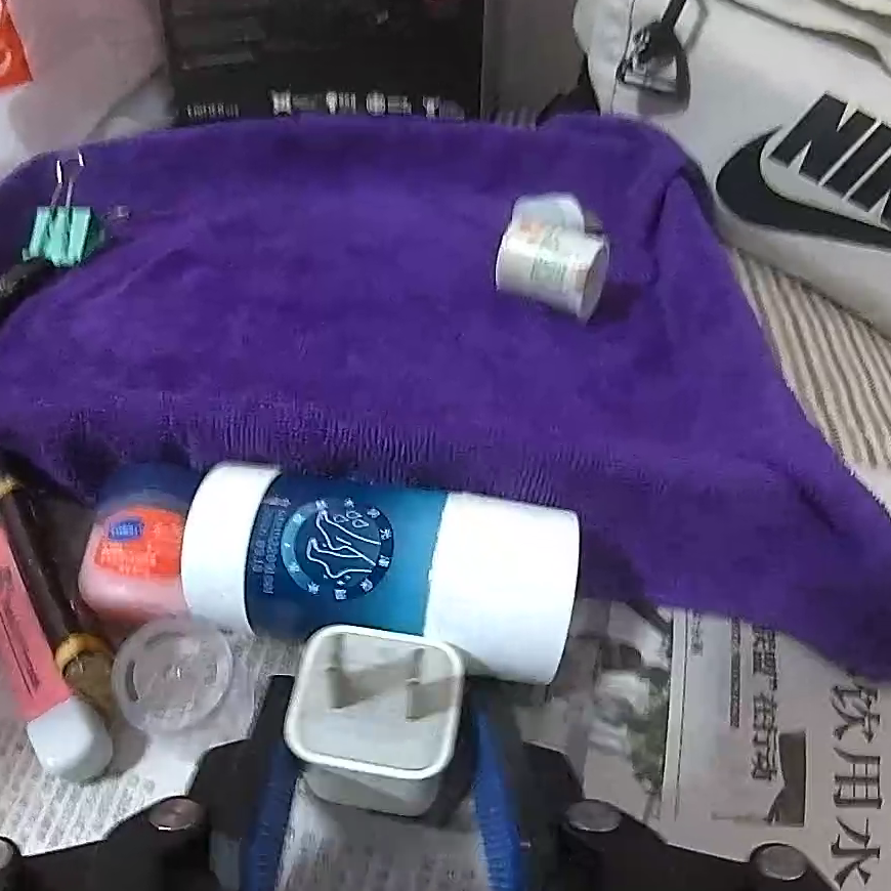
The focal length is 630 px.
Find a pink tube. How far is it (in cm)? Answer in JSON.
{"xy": [28, 643], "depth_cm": 12.6}
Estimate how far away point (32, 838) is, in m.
0.109
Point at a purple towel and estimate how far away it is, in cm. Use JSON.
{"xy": [323, 351], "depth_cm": 19.0}
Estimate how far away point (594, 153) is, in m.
0.229
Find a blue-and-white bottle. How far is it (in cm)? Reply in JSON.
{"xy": [379, 563], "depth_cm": 11.1}
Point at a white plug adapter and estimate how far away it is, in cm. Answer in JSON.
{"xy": [376, 730], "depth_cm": 9.6}
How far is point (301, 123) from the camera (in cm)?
24.9
